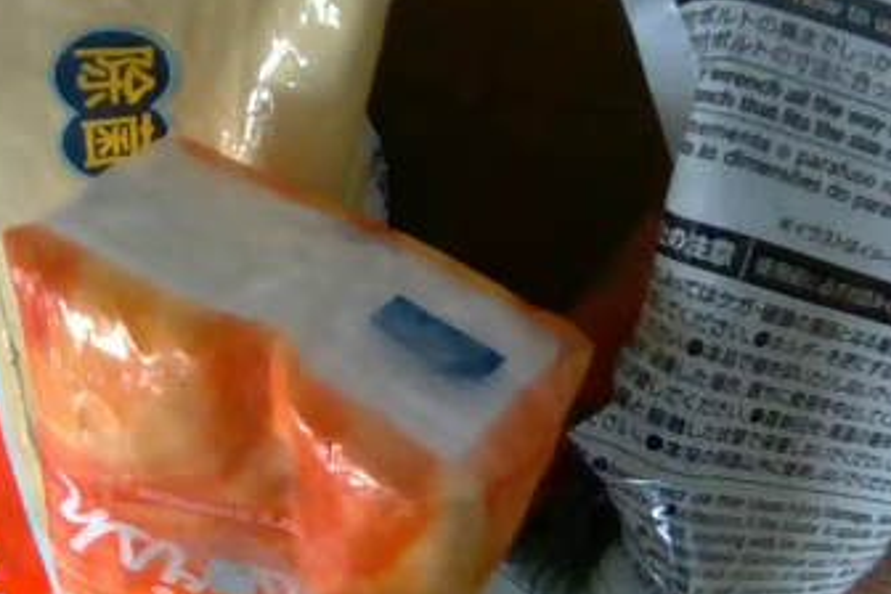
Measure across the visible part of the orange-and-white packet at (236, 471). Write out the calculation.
Actual span ≈ 4.6 cm
Endpoints: (32, 382), (486, 582)
Span in the image = √((486 − 32)² + (582 − 382)²) = 496 px
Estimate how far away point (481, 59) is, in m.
0.118
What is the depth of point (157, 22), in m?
0.082
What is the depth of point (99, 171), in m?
0.093
